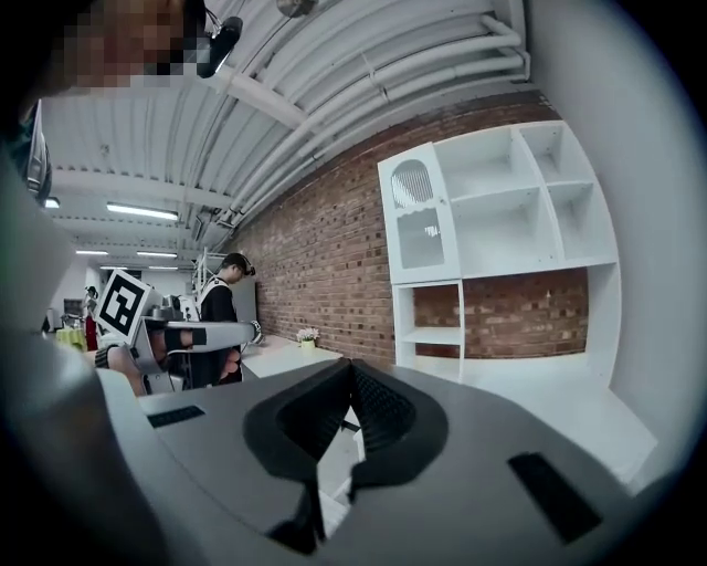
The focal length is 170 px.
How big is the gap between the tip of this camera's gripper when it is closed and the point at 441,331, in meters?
0.782

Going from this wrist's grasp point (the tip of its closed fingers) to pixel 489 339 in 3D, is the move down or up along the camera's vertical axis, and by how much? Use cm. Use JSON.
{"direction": "down", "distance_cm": 27.4}

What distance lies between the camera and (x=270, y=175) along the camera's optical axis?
1692mm

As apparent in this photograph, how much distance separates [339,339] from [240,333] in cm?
118.2

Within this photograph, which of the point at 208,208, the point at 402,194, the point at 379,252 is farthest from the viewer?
the point at 208,208

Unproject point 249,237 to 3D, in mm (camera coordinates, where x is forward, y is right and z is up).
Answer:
(2333, -1704, 648)

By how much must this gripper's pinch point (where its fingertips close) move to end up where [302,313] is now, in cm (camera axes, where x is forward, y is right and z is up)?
(142.9, -51.4, -29.0)

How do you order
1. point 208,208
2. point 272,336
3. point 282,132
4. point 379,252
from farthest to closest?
point 208,208 → point 272,336 → point 282,132 → point 379,252

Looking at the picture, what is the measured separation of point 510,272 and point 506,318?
1.247ft

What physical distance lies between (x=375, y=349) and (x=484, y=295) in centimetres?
76.3

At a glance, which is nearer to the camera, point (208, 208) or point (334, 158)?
point (334, 158)

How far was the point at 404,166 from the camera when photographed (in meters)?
0.676

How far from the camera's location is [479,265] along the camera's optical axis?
69.1cm

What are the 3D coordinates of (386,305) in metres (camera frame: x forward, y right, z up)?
(1.062, 0.195, -0.182)

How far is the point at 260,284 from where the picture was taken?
6.718 ft

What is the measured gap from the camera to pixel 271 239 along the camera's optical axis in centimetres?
190.1

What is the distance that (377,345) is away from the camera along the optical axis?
3.564ft

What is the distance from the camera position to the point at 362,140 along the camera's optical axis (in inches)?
46.20

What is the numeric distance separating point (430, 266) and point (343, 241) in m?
0.797

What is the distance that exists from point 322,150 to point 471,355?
1.846m

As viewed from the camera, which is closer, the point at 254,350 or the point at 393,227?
the point at 393,227

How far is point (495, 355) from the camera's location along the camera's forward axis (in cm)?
67.8

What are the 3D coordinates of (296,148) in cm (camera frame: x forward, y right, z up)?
(137.6, -60.3, 130.9)

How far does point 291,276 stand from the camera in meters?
1.646

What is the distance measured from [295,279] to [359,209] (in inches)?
36.29

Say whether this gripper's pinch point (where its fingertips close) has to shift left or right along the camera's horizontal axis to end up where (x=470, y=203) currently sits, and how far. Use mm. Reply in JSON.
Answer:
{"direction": "right", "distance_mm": 479}
